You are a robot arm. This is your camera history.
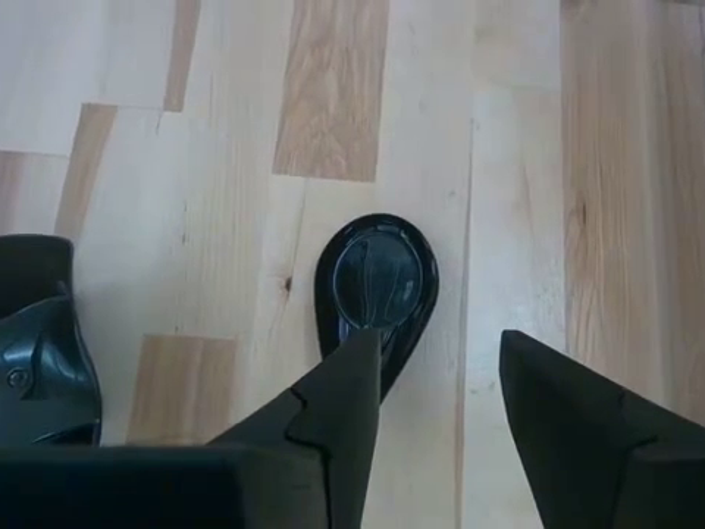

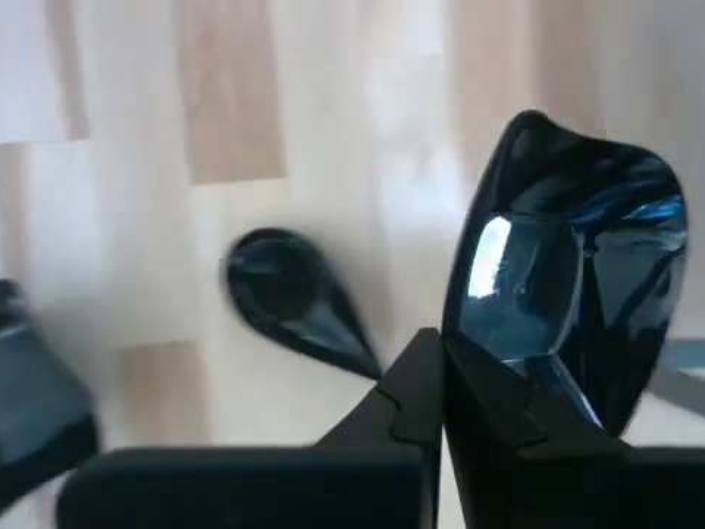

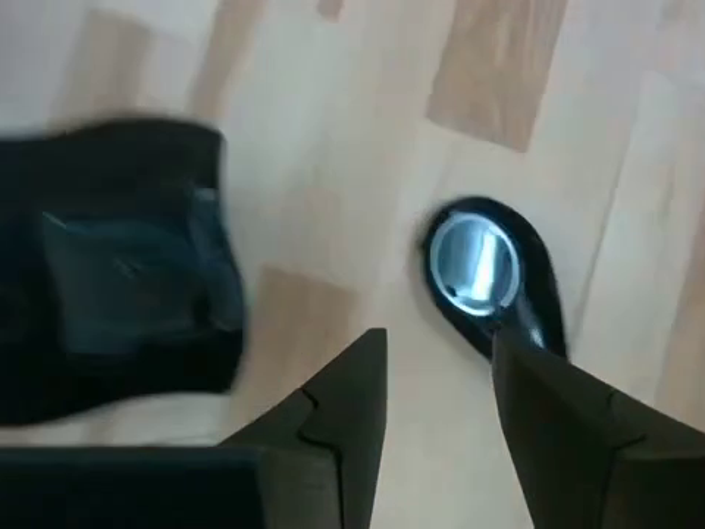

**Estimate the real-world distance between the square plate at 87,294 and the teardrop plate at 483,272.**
0.148 m

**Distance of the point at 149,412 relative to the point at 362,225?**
0.105 m

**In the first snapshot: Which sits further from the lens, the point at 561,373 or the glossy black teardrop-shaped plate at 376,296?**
the glossy black teardrop-shaped plate at 376,296

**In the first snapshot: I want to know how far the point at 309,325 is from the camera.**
0.202 m

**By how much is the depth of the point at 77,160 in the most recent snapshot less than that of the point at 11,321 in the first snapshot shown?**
0.049 m

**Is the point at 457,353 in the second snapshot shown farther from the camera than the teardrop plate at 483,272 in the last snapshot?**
no

